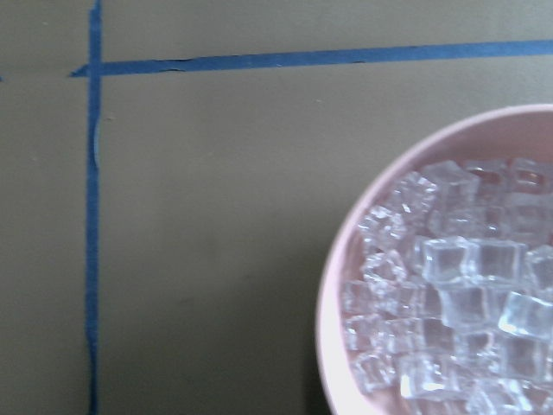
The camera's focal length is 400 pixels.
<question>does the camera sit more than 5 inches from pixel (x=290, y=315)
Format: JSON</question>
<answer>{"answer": true}</answer>
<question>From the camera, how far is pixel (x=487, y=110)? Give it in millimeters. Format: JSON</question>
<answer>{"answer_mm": 276}</answer>
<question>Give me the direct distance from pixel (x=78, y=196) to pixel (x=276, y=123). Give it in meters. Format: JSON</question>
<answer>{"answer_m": 0.157}</answer>
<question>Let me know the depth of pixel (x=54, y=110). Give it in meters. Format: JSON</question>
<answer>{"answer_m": 0.299}</answer>
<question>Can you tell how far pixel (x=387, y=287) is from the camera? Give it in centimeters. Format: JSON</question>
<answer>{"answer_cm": 22.8}</answer>
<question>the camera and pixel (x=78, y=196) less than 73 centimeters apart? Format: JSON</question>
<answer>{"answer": true}</answer>
